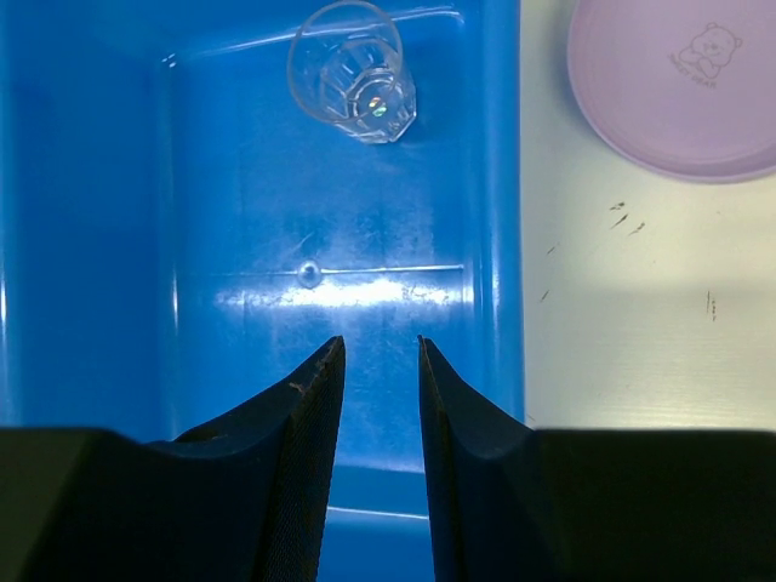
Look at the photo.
Q1. How much does the wrist need to advance for the fingertips to be even with the plastic bin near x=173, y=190? A rough figure will do.
A1. Around 285 mm.

Q2. my fingertips and the round pink plastic plate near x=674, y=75, less than 590 mm apart?
A2. Yes.

Q3. Is the plastic bin left or right of the gripper, and by how much? A rough figure will do.
A3. Left 215 mm.

